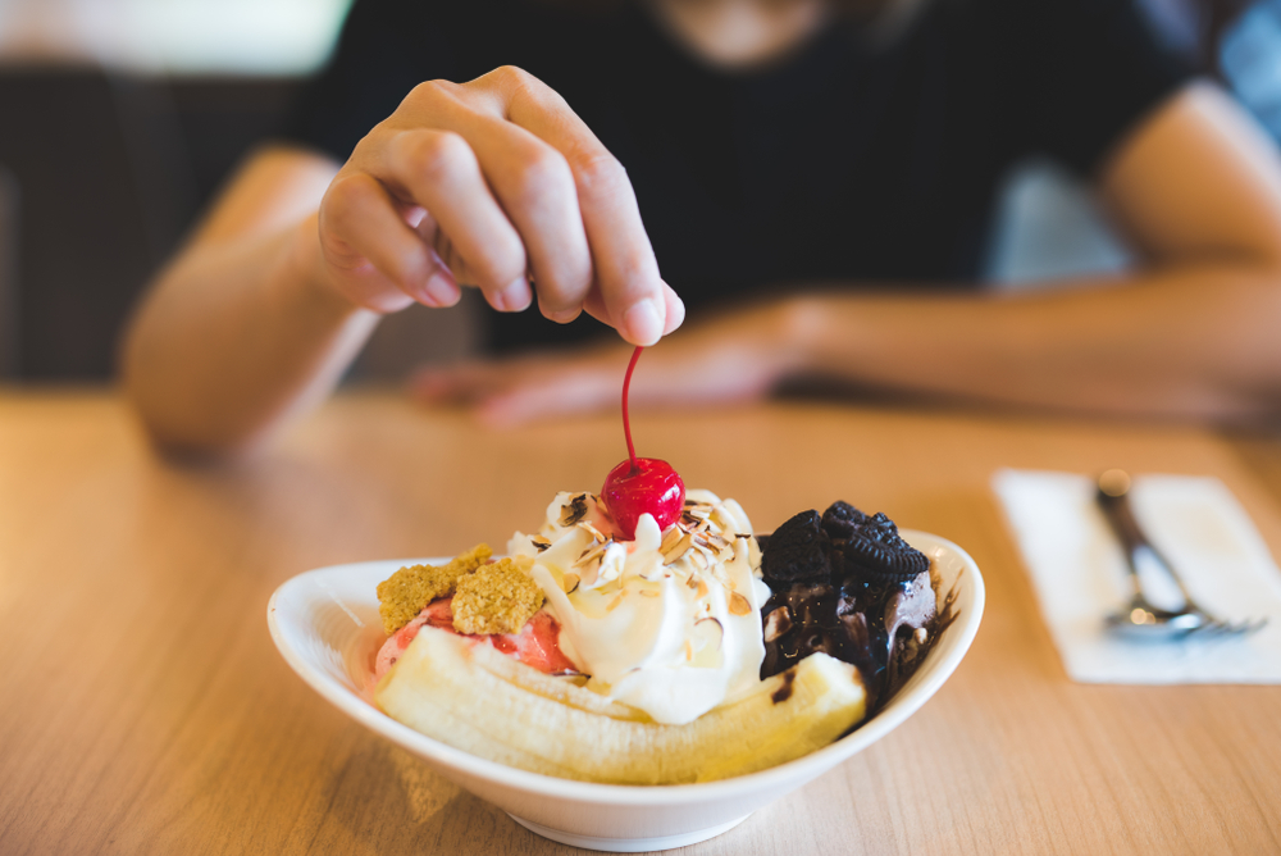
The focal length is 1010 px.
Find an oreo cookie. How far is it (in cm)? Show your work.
Pixel: (871, 546)
Opposite edges: (823, 517), (919, 574)
Apparent size = sqrt((919 - 823)^2 + (574 - 517)^2) = 112 px
True size: about 3.1 cm
Distance = focal length * true size / apparent size = 1010 * 3.1 / 112 = 28.0 cm
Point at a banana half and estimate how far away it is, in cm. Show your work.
Pixel: (605, 727)
Opposite edges: (374, 696), (855, 723)
Apparent size = sqrt((855 - 374)^2 + (723 - 696)^2) = 482 px
True size: about 12.4 cm
Distance = focal length * true size / apparent size = 1010 * 12.4 / 482 = 26.0 cm
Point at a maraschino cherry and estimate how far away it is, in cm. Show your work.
Pixel: (642, 481)
Opposite edges: (634, 537), (637, 347)
Apparent size = sqrt((637 - 634)^2 + (537 - 347)^2) = 190 px
True size: about 5.4 cm
Distance = focal length * true size / apparent size = 1010 * 5.4 / 190 = 28.7 cm
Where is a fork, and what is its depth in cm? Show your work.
Pixel: (1139, 604)
Opposite edges: (1098, 481), (1198, 637)
Apparent size = sqrt((1198 - 1098)^2 + (637 - 481)^2) = 185 px
True size: about 6.8 cm
Distance = focal length * true size / apparent size = 1010 * 6.8 / 185 = 37.1 cm
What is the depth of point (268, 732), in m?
0.328
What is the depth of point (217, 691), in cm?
34.8
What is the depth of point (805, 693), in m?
0.260
